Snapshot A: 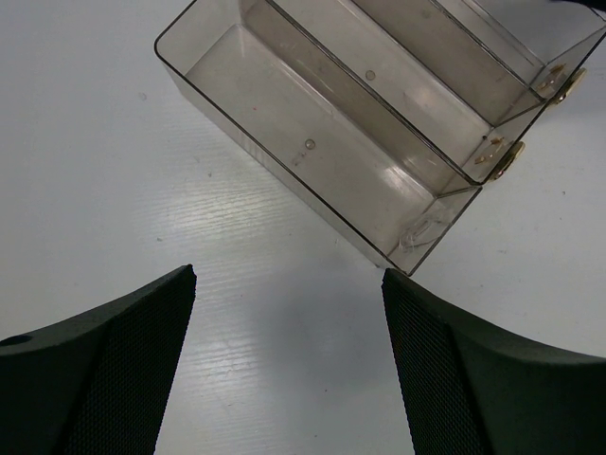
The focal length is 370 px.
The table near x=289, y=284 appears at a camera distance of 302 mm.
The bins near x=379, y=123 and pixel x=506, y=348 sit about 238 mm from each other.
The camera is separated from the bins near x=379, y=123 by 285 mm.
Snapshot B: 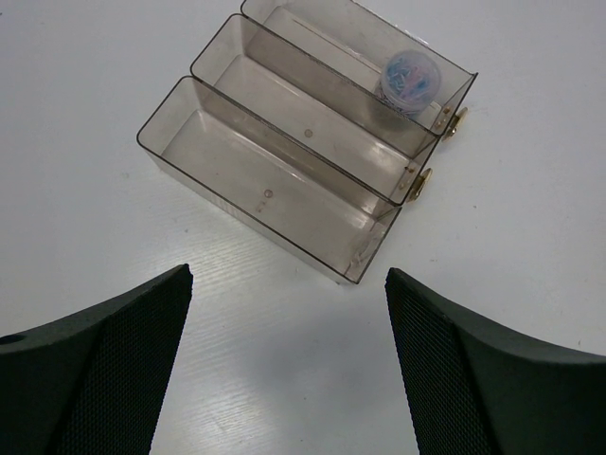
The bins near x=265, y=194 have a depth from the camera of 375 mm.
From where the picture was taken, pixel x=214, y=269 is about 359 mm away.
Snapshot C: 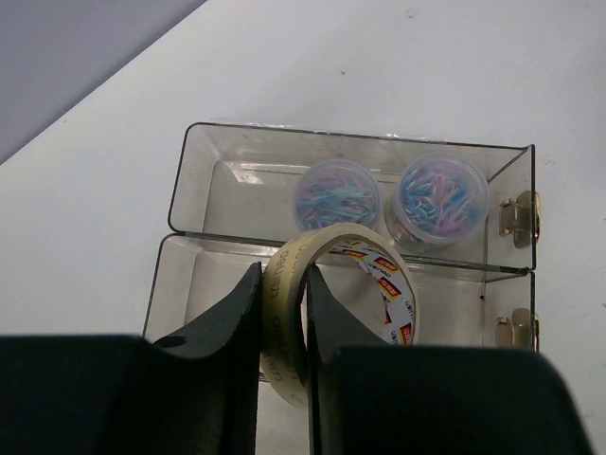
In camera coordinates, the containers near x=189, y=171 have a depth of 260 mm.
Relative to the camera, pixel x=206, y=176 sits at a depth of 297 mm.
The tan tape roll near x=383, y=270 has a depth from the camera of 195 mm.
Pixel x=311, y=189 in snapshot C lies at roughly 248 mm from the camera.
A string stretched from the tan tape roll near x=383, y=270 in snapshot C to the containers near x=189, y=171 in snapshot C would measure 152 mm.
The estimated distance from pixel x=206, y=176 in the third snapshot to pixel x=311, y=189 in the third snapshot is 98 mm.
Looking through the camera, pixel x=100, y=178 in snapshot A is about 294 mm away.
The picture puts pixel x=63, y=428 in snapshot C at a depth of 30 mm.
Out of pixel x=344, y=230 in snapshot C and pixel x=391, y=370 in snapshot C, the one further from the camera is pixel x=344, y=230 in snapshot C.
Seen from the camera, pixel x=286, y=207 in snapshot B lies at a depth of 375 mm.
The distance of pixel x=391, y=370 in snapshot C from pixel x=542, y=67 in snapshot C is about 365 mm.
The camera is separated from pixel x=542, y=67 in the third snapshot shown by 305 mm.
